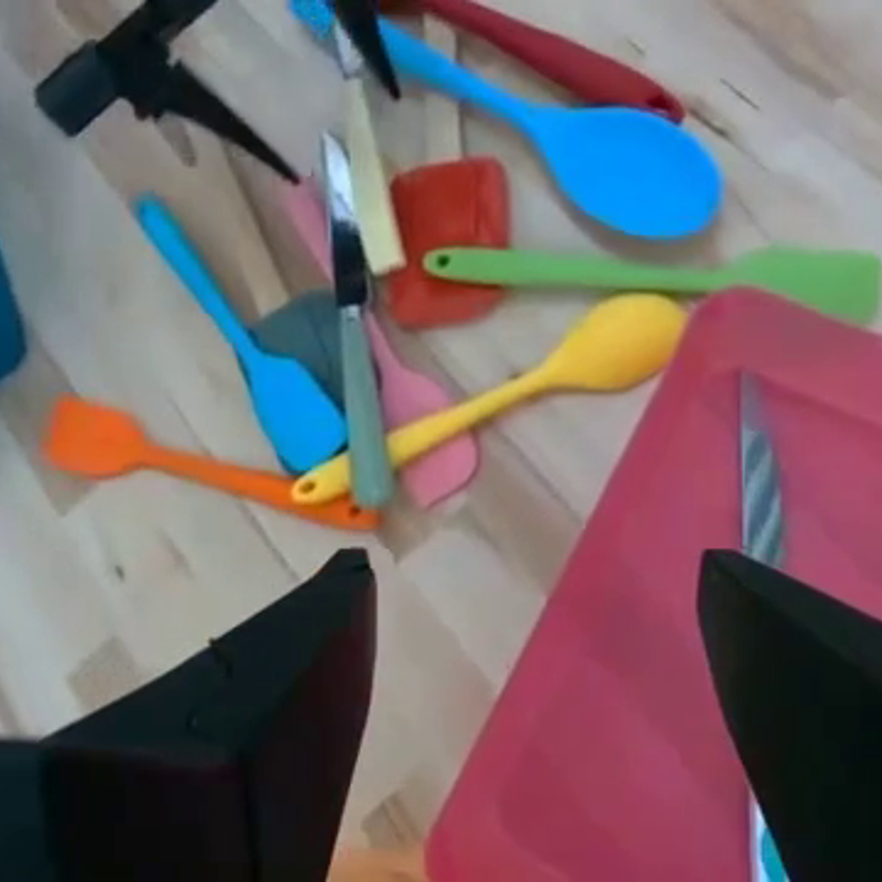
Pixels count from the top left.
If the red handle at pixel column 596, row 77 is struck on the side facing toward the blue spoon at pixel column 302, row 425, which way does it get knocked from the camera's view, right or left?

Right.

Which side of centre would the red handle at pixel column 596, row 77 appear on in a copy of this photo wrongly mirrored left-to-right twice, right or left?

Right.

